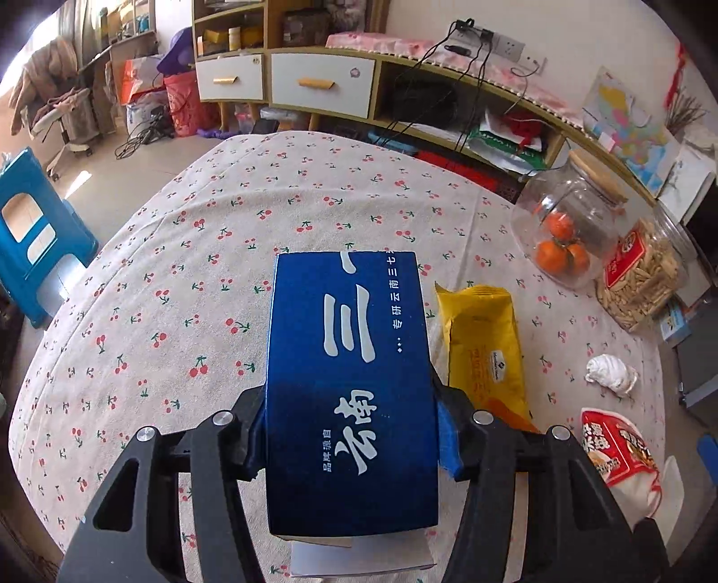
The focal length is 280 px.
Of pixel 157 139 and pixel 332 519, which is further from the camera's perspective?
pixel 157 139

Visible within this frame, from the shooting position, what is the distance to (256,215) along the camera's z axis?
24.7 cm

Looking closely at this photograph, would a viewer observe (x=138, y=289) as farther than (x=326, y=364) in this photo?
Yes

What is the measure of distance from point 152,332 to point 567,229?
387 millimetres

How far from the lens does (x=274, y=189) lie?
10.64 inches

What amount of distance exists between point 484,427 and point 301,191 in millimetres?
263

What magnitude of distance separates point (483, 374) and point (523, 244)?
17.4 cm

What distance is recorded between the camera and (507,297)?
0.616 feet

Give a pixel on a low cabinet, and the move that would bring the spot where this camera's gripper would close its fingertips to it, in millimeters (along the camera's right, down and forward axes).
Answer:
[322,85], offset (-94, -669, 520)

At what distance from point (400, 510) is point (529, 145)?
863mm

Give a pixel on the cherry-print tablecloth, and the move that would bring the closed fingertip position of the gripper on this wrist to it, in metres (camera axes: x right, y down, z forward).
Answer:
(202, 251), offset (-0.136, -0.076, 0.089)

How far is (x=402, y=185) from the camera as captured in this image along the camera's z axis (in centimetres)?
29.4

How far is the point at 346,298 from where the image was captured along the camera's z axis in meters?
0.098

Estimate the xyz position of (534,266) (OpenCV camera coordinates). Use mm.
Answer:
(198, -33, 254)

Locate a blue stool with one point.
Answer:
(31, 232)

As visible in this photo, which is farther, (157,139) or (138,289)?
(157,139)

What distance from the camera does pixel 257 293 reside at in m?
0.202

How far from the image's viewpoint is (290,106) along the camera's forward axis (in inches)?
29.79

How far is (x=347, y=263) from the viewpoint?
105 millimetres

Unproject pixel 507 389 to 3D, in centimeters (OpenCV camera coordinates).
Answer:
(11.0, 6.6, 16.7)

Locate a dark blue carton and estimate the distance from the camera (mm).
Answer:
(350,380), 86 mm
